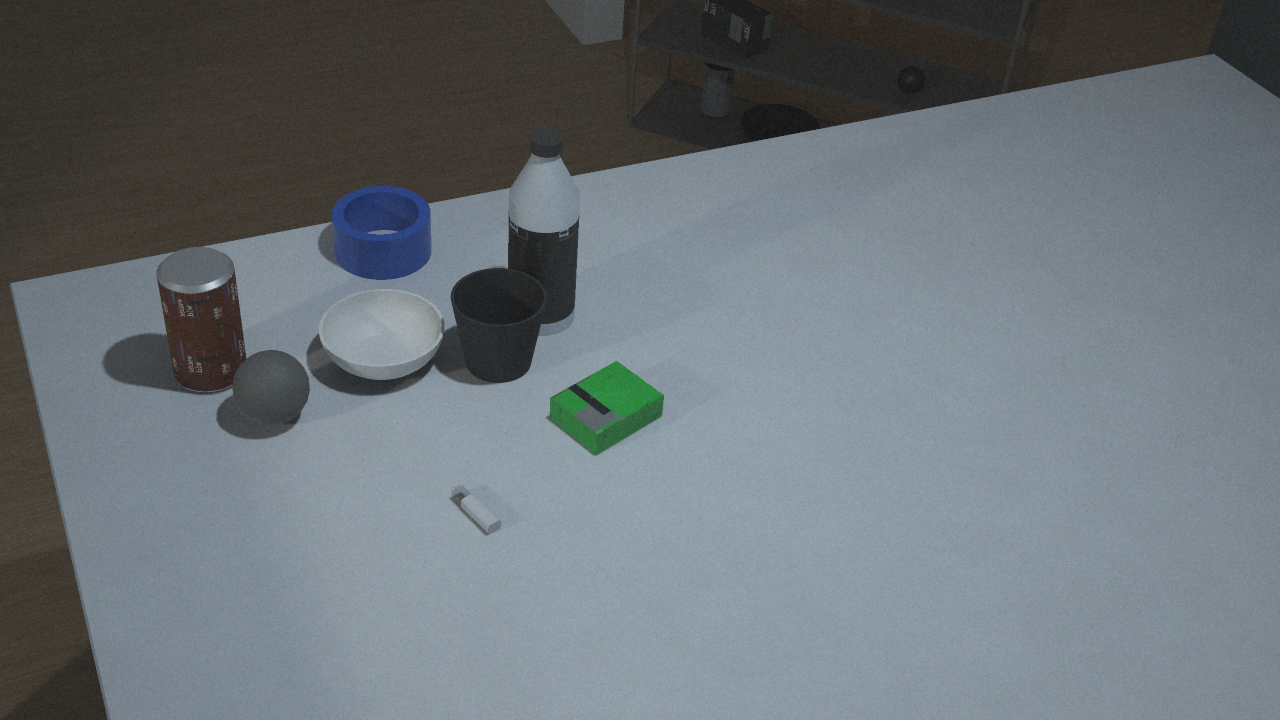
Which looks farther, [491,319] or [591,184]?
[591,184]

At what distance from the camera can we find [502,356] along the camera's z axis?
1.375 meters

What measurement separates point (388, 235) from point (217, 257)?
0.694ft

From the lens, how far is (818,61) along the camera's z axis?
10.046ft

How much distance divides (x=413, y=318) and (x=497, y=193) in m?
0.260

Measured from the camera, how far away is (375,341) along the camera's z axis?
143.2 cm

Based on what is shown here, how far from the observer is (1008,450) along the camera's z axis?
1378 millimetres

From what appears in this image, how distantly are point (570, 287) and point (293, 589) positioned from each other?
412 mm

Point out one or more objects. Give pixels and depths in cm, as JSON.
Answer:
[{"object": "cup", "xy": [498, 306], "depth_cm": 142.8}, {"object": "plug", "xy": [476, 509], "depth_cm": 126.0}]

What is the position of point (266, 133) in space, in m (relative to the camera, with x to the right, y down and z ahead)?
(-0.776, -0.470, 3.102)

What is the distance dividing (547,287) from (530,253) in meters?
0.042

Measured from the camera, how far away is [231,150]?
3.044m

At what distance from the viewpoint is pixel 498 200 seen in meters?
1.637

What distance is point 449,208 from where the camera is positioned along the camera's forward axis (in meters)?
1.619

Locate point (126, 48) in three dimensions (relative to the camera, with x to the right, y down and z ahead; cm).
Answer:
(-114.6, -69.5, 333.4)

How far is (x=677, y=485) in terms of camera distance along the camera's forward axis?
1314 mm

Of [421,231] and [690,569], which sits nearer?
[690,569]

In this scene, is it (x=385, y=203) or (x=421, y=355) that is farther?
(x=385, y=203)
